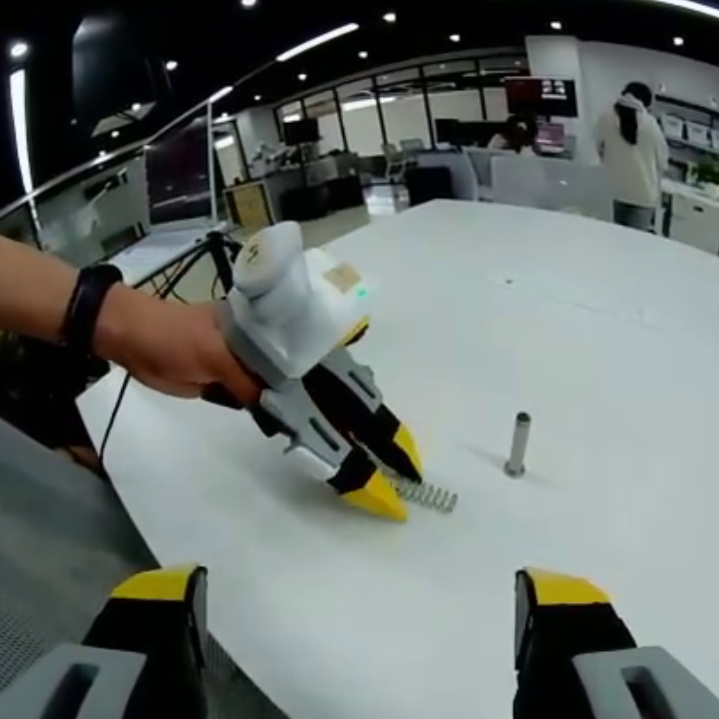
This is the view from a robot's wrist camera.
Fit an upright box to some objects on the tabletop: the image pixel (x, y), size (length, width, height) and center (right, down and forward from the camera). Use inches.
metal cylinder: [513, 466]; [0.5, 0.4, 2.2]; [4.6, 2.5, 10.0] in

